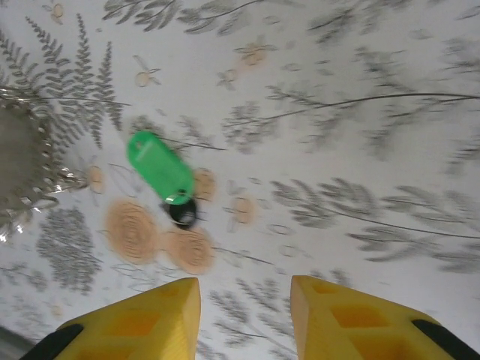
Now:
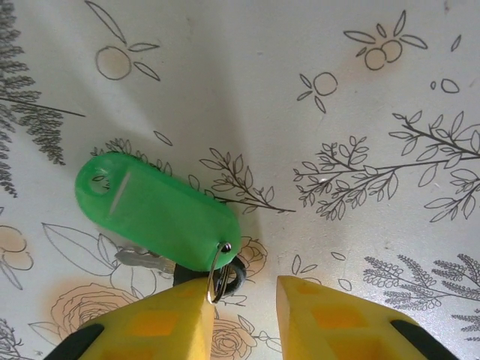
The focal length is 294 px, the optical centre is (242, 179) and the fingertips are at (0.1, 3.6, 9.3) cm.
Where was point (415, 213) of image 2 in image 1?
[295, 147]
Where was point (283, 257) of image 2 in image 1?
[223, 182]
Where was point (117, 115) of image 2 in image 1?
[143, 103]
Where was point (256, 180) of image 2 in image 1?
[204, 131]
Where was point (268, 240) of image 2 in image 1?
[213, 170]
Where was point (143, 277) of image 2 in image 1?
[152, 199]
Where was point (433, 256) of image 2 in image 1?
[315, 180]
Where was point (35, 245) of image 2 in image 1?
[106, 178]
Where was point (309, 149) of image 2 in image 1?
[228, 111]
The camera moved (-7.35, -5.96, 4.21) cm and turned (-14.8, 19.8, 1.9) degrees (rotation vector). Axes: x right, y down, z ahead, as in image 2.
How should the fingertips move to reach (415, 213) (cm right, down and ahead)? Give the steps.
In image 1: (295, 147)
Lens distortion: small
With the camera's turn undone = (295, 147) rotated by (14.8, -19.8, -1.9) degrees = (189, 65)
Disparity in x = 189 - 415 = -226 px
Pixels from centre = 189 - 242 = -53 px
Depth = (focal length * move right - pixels from centre * move ahead) / disparity = (294 * (-7.35) - (-53) * 4.21) / (-226) = (-2160.9 - (-223.13)) / (-226) = -1937.77 / (-226) = 8.6 cm
Right of the camera = (x - centre x) * depth / focal length = (415 - 242) * 8.6 / 294 = 5.1 cm
Down from the camera = (y - centre y) * depth / focal length = (213 - 179) * 8.6 / 294 = 1.0 cm
From the fingertips = (right, down, depth) - fingertips = (5.1, 1.0, 8.6) - (0.1, 3.6, 9.3) = (5.0, -2.6, -0.7) cm
Between the fingers? no
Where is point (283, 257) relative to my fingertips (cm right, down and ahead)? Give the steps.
In image 1: (223, 182)
Lens distortion: small
With the camera's turn undone = (223, 182) rotated by (14.8, -19.8, -1.9) degrees = (110, 103)
Disparity in x = 110 - 283 = -173 px
Pixels from centre = 110 - 242 = -132 px
Depth = (focal length * move right - pixels from centre * move ahead) / disparity = (294 * (-7.35) - (-132) * 4.21) / (-173) = (-2160.9 - (-555.72)) / (-173) = -1605.18 / (-173) = 9.3 cm
Right of the camera = (x - centre x) * depth / focal length = (283 - 242) * 9.3 / 294 = 1.3 cm
Down from the camera = (y - centre y) * depth / focal length = (257 - 179) * 9.3 / 294 = 2.5 cm
From the fingertips = (right, down, depth) - fingertips = (1.3, 2.5, 9.3) - (0.1, 3.6, 9.3) = (1.2, -1.1, 0.0) cm
Between the fingers? maybe
